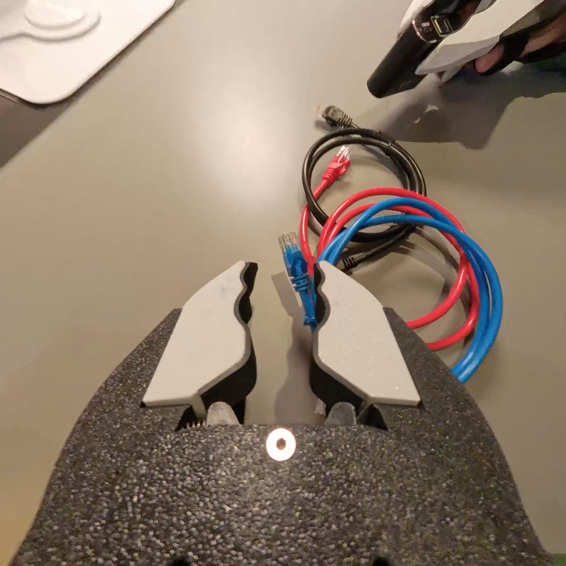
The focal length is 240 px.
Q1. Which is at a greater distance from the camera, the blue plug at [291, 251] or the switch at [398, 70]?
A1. the switch

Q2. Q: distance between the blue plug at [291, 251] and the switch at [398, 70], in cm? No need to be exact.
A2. 19 cm

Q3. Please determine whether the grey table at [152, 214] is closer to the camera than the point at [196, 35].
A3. yes

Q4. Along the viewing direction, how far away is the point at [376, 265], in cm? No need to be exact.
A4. 20 cm

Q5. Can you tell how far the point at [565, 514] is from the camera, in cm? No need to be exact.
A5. 16 cm

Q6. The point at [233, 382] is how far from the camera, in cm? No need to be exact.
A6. 7 cm

